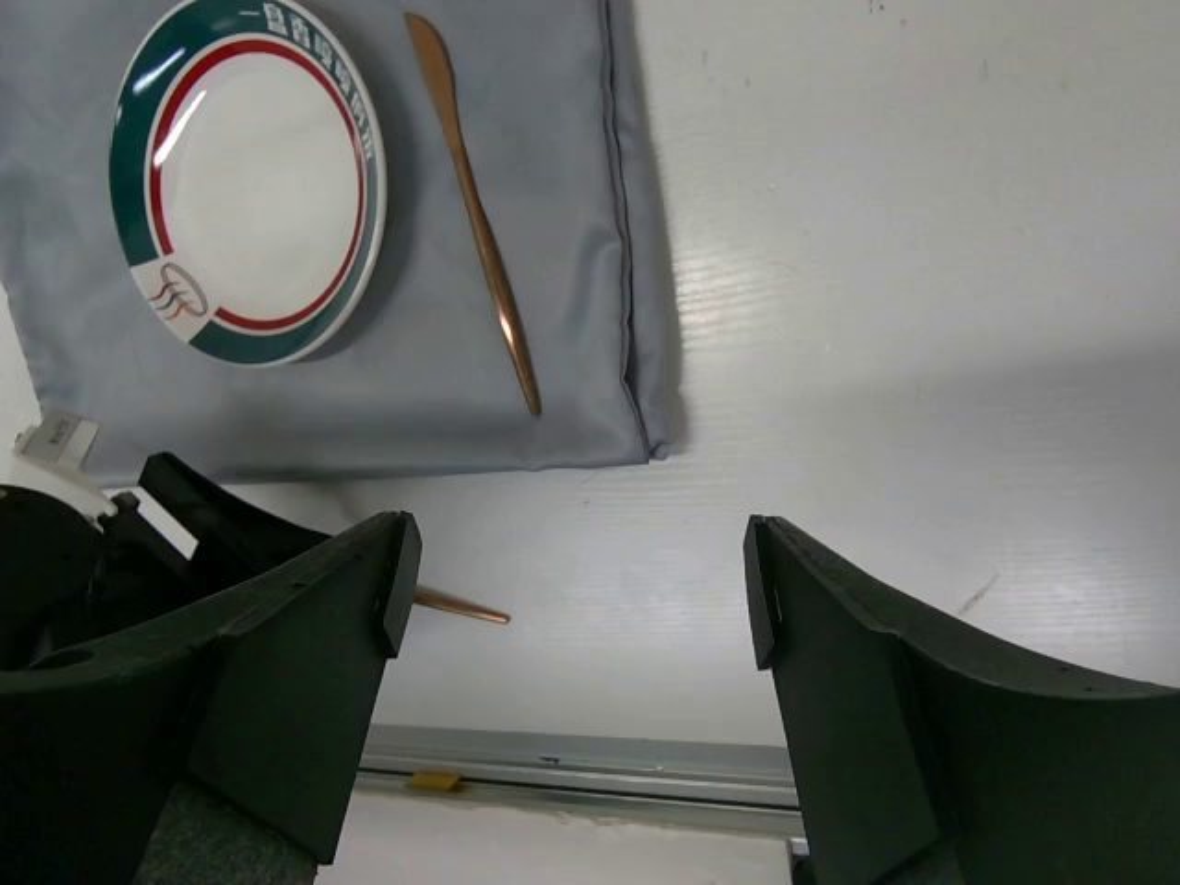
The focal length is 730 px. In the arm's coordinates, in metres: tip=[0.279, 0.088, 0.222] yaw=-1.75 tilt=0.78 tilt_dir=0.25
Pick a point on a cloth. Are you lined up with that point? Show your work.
Cloth: at (412, 391)
Spot straight below the gripper: (766, 407)
Gap right in the image ≈ -0.191 m
Gap up in the image ≈ 0.000 m
Image right, in the arm's axes = (cos(yaw), sin(yaw)) = (cos(-1.75), sin(-1.75)) = (-0.178, -0.984)
Image up, in the arm's axes = (-sin(yaw), cos(yaw)) = (0.984, -0.178)
Move = gap right × image right + gap up × image up = -0.191 × (-0.178, -0.984) + 0.000 × (0.984, -0.178) = (0.034, 0.188) m
Goal = tip + move = (0.279, 0.088) + (0.034, 0.188) = (0.313, 0.276) m
Distance to move = √(0.034² + 0.188²) = 0.191 m
Lined up (within 0.02 m)? 0.191 ≥ 0.02, so no
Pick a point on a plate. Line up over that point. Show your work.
Plate: at (247, 155)
Spot straight below the gripper: (766, 407)
Gap right in the image ≈ -0.294 m
Gap up in the image ≈ 0.132 m
Image right, in the arm's axes = (cos(yaw), sin(yaw)) = (cos(-1.75), sin(-1.75)) = (-0.178, -0.984)
Image up, in the arm's axes = (-sin(yaw), cos(yaw)) = (0.984, -0.178)
Move = gap right × image right + gap up × image up = -0.294 × (-0.178, -0.984) + 0.132 × (0.984, -0.178) = (0.182, 0.266) m
Goal = tip + move = (0.279, 0.088) + (0.182, 0.266) = (0.461, 0.354) m
Distance to move = √(0.182² + 0.266²) = 0.322 m
Lined up already (within 0.02 m)? 0.322 ≥ 0.02, so no
